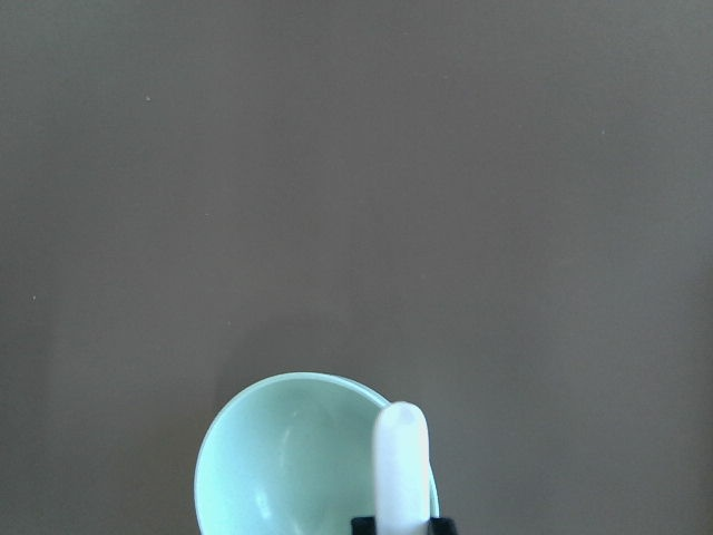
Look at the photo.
Looking through the camera, the spot at pixel [653, 271] is about 27.4 centimeters away.
The spot at pixel [252, 233] sits 33.9 centimeters from the camera.
Seen from the camera, the spot at pixel [692, 351] lies at a depth of 26.8 centimeters.
Along the camera's viewing axis, the spot at pixel [619, 73] is 28.0 centimeters out.
